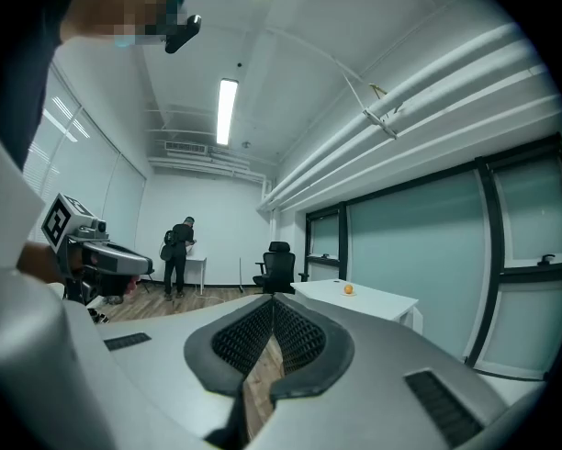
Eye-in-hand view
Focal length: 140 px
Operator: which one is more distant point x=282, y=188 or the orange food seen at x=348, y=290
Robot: Point x=282, y=188 is further away.
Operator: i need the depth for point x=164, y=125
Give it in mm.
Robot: About 1817 mm from the camera.
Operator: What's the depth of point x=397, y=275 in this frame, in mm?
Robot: About 1199 mm.
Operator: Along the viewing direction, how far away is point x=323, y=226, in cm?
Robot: It's about 244.3 cm away.
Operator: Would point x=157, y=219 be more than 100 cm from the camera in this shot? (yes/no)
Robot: yes
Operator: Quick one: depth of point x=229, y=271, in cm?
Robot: Looks like 309.0 cm.
